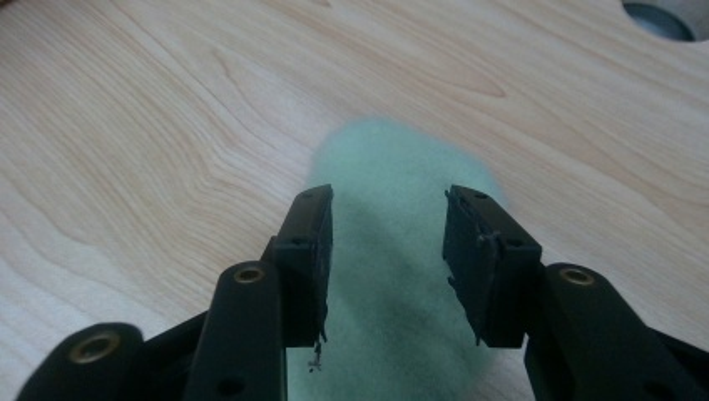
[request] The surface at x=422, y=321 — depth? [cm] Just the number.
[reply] 9.3
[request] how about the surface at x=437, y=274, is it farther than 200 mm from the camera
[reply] No.
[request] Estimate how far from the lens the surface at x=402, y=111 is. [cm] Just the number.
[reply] 15.8
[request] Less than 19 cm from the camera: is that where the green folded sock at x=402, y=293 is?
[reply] Yes.
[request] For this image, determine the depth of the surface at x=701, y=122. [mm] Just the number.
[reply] 155
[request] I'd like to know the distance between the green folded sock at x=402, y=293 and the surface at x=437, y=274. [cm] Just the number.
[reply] 1.1
